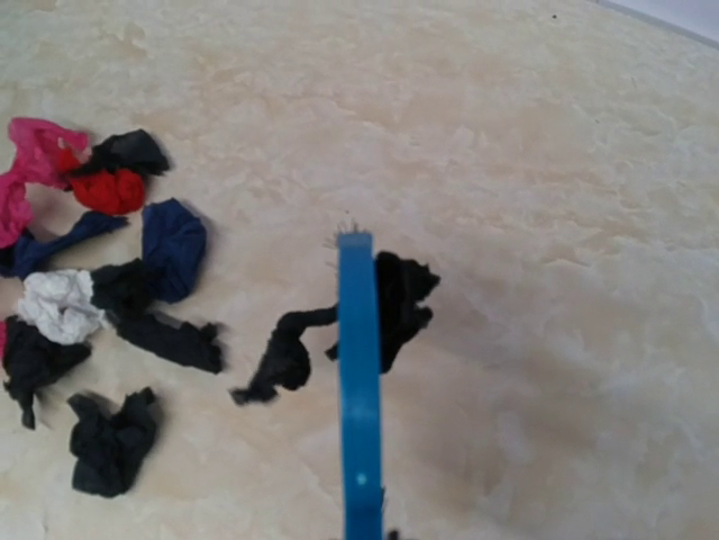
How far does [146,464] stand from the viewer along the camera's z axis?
0.249 metres

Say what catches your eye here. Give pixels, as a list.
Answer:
- black scrap (399, 298)

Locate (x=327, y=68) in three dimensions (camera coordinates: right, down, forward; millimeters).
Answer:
(-18, -139, 383)

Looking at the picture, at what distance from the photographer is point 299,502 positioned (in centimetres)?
24.3

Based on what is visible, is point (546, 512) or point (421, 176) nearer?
point (546, 512)

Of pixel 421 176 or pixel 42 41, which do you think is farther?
pixel 42 41

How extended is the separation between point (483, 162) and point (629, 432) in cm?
17.6

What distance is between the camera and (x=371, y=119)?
35.8cm

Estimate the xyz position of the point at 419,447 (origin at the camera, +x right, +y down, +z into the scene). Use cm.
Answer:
(3.0, 8.1, 25.6)

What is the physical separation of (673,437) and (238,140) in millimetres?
297

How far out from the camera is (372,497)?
0.343 feet

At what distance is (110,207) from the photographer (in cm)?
30.9

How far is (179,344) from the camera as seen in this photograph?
10.48 inches

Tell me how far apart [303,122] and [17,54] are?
249 mm

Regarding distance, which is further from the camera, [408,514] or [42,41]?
[42,41]

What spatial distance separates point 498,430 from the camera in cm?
26.0

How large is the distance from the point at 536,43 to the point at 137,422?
37.0 cm

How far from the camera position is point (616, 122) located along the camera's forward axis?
363mm
